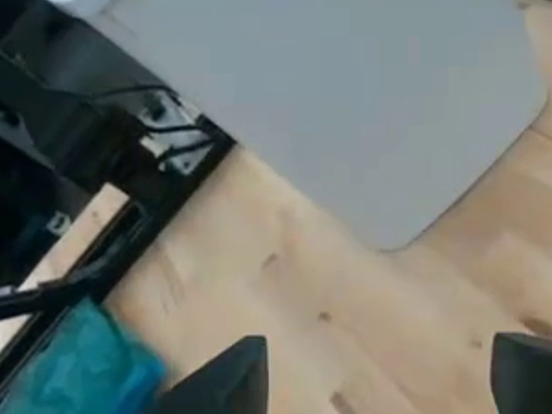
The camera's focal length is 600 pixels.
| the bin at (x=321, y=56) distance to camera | 34.1 cm. |
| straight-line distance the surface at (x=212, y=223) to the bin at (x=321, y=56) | 32.7 cm. |
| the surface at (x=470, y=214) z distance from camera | 43.5 cm. |
